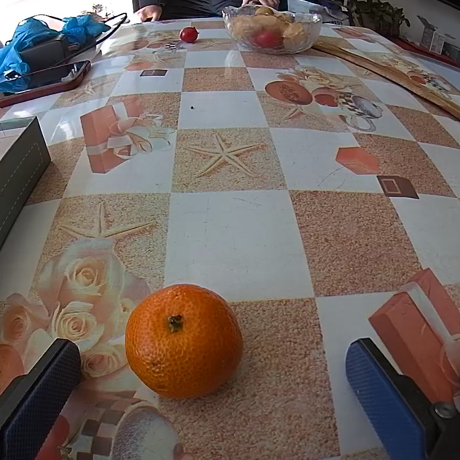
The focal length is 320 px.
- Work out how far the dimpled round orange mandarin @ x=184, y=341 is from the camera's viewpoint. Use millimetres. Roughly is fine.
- 88 mm
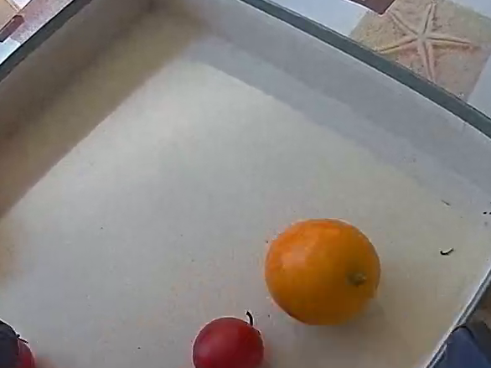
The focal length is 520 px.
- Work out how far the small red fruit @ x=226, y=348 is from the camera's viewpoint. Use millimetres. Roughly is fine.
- 151 mm
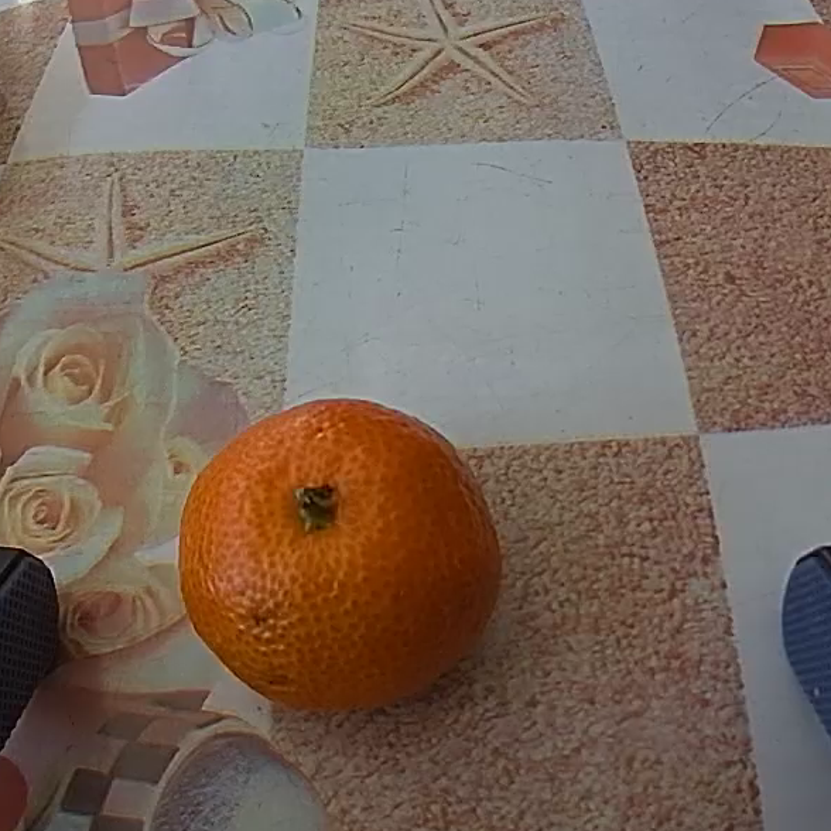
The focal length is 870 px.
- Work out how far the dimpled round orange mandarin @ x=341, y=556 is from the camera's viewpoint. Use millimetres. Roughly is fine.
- 88 mm
